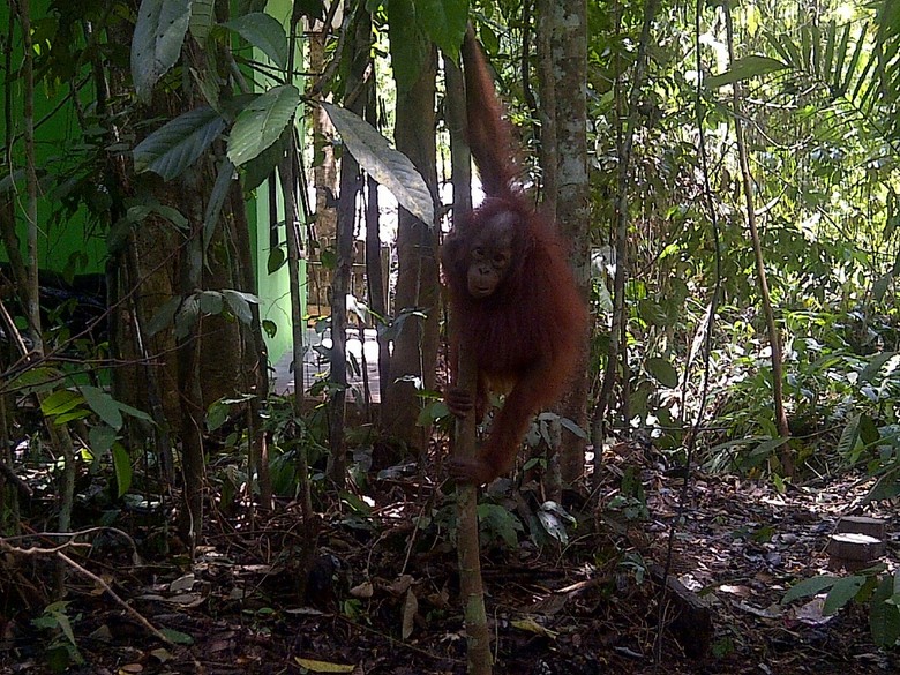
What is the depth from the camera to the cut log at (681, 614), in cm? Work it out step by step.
Edges: (649, 568), (709, 646)
True size across the line of sight ~ 33.4 cm
Size in the image = sqrt((709 - 649)**2 + (646 - 568)**2) = 98 px
Focal length ~ 870 px
Distance = focal length * true size / size in the image = 870 * 33.4 / 98 = 296.5 cm
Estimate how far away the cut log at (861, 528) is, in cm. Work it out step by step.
Edges: (837, 523), (886, 531)
True size across the line of sight ~ 20.5 cm
Size in the image = sqrt((886 - 837)**2 + (531 - 523)**2) = 50 px
Distance = focal length * true size / size in the image = 870 * 20.5 / 50 = 356.7 cm
